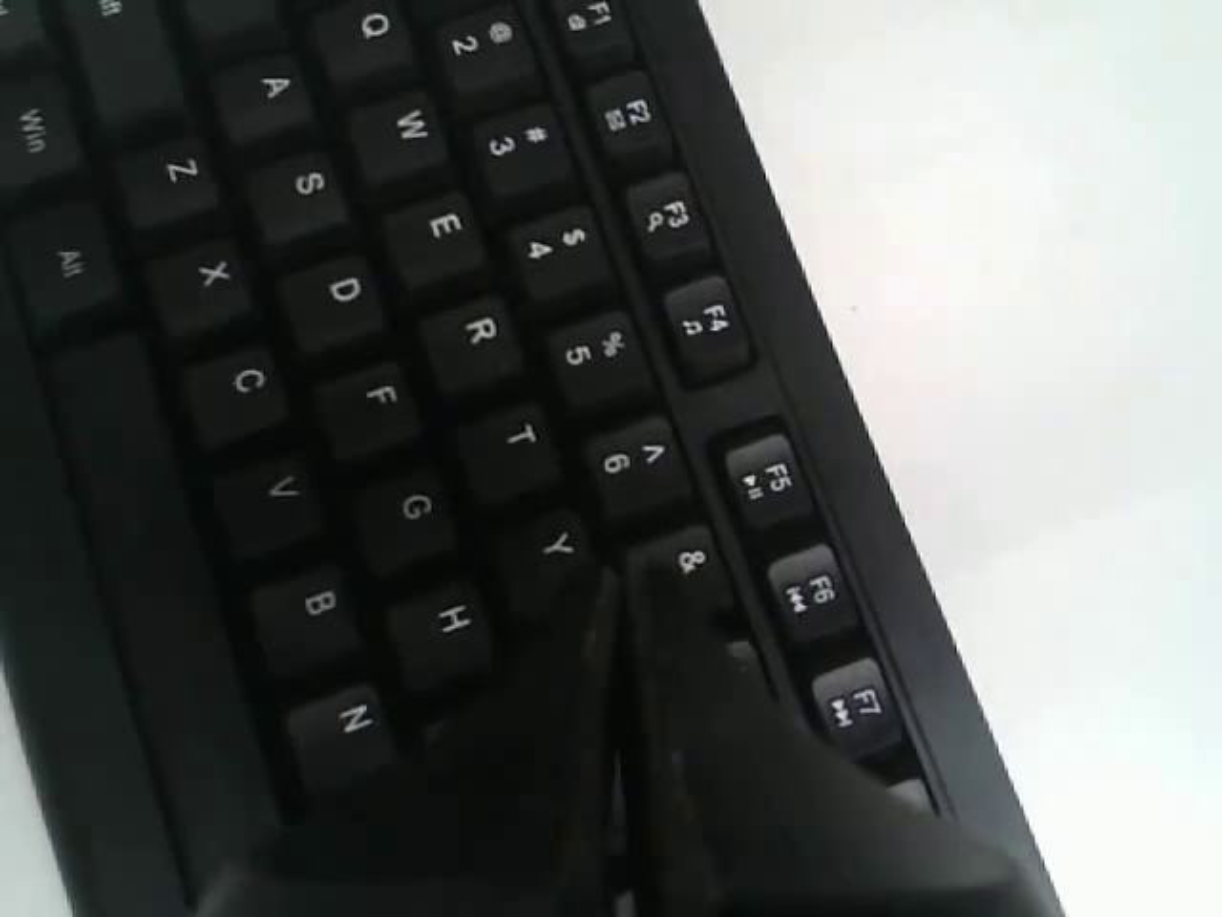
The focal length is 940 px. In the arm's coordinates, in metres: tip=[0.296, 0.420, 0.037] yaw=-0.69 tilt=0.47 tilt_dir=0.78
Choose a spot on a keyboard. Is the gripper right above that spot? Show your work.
Keyboard: pixel (409, 314)
Where the gripper would land: (607, 652)
Offset right in the image ≈ -0.034 m
Offset up in the image ≈ 0.054 m
Image right, in the arm's axes = (cos(yaw), sin(yaw)) = (cos(-0.69), sin(-0.69)) = (0.771, -0.637)
Image up, in the arm's axes = (-sin(yaw), cos(yaw)) = (0.637, 0.771)
Move = offset right × image right + offset up × image up = -0.034 × (0.771, -0.637) + 0.054 × (0.637, 0.771) = (0.008, 0.063) m
New position = tip + move = (0.296, 0.420) + (0.008, 0.063) = (0.304, 0.483) m
Length of the move = √(0.008² + 0.063²) = 0.064 m
Lined up (within 0.02 m)? 0.064 ≥ 0.02, so no
